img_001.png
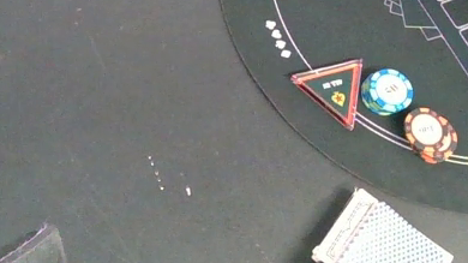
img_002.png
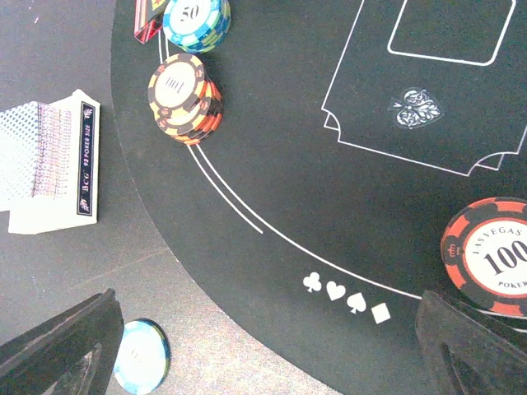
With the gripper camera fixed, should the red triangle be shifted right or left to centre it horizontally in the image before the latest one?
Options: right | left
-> left
